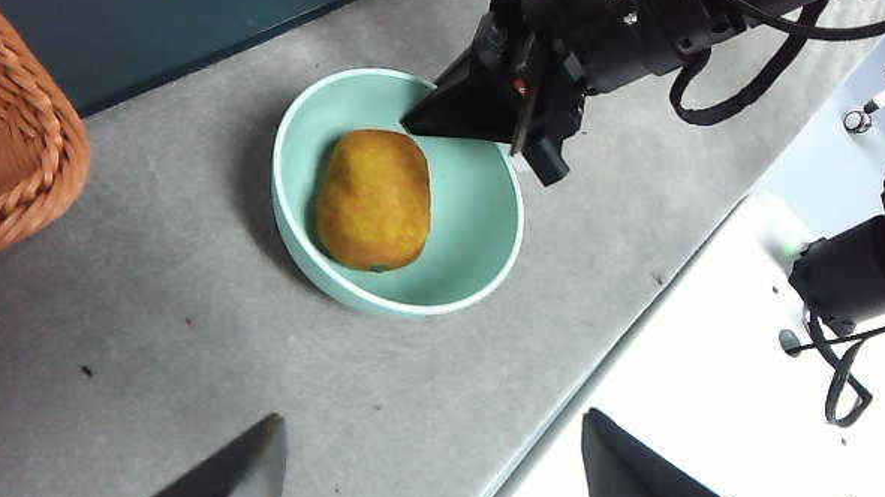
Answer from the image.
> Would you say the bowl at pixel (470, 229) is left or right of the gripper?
Confirmed: right.
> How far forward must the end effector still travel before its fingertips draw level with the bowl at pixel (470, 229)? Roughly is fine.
9 inches or so.
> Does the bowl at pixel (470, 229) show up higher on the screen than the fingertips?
Yes.
